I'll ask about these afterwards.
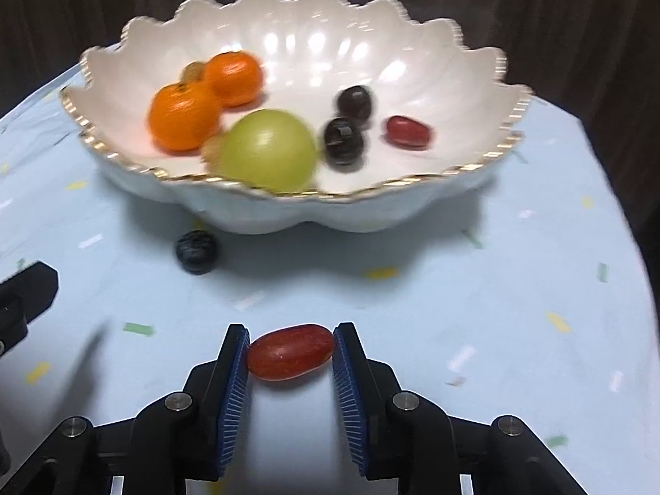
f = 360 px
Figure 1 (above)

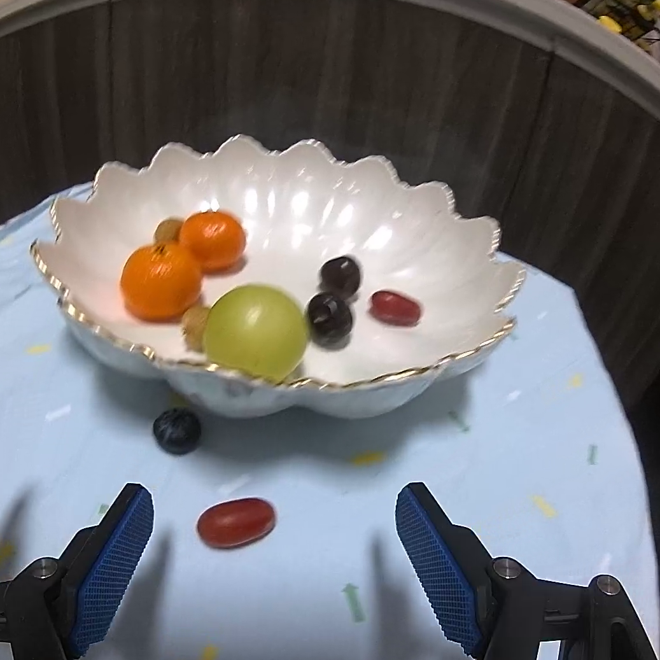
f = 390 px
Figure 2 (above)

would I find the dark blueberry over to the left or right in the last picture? Left.
